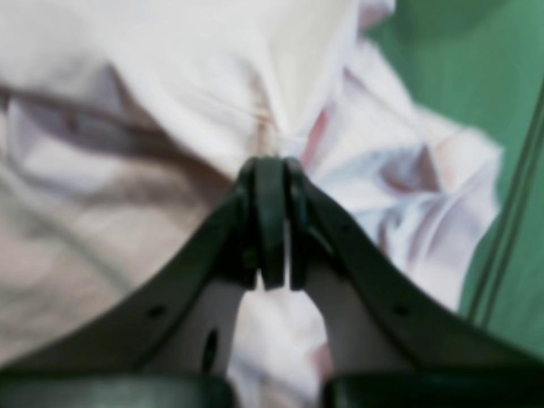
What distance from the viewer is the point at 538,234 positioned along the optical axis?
16.0 centimetres

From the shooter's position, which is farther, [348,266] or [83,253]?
[83,253]

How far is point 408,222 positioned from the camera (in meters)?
0.15

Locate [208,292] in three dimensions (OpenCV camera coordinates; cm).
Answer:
(-1.4, 1.9, 6.8)

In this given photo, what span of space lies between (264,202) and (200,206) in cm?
6.2

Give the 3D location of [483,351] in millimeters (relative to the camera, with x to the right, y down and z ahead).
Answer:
(33, 23, 48)

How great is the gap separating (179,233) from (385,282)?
110mm

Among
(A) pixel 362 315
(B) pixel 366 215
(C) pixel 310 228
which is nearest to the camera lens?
(A) pixel 362 315

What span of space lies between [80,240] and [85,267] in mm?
14

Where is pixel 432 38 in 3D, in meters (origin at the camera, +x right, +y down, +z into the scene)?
(0.095, -0.098, 0.180)

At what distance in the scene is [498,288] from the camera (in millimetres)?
157

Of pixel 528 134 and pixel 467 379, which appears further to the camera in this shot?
pixel 528 134

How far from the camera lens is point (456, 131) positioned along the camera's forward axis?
0.554ft

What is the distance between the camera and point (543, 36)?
0.18m

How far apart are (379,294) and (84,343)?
0.172 ft

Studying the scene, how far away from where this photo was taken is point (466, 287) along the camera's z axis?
15.7 cm

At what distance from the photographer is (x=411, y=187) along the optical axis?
15.3 centimetres

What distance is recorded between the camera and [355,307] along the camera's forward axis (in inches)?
2.54

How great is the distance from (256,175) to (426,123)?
11.7 centimetres

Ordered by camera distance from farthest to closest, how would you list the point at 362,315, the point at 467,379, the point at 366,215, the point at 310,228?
the point at 366,215 → the point at 310,228 → the point at 362,315 → the point at 467,379

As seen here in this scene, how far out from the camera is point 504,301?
156 millimetres

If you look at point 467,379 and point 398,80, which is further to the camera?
point 398,80
